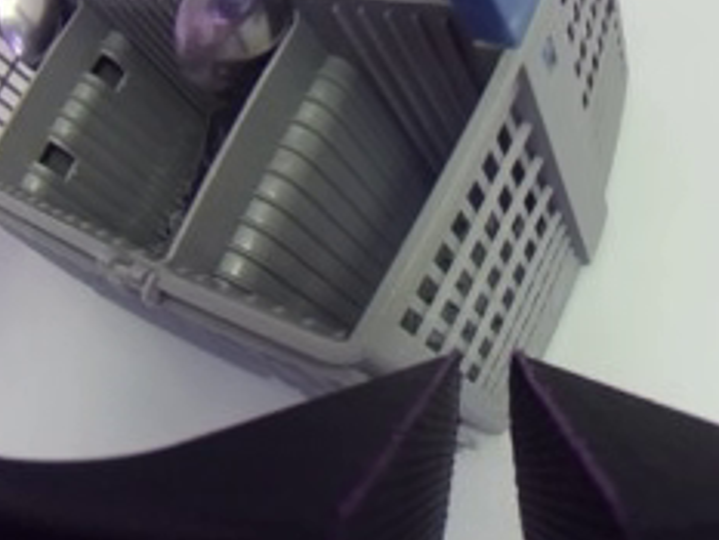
Who's closer to the camera, point (94,442) or point (529,60)?
Point (529,60)

Who's farther from the camera here, point (668,118) or point (195,291)?
Point (668,118)

Who's closer to the camera, point (359,29) or point (689,439)?
Point (689,439)

Would point (91,128) be more than 0.4m from the camera in this shot?
No

how far point (689,439) from point (94,442)
0.278m

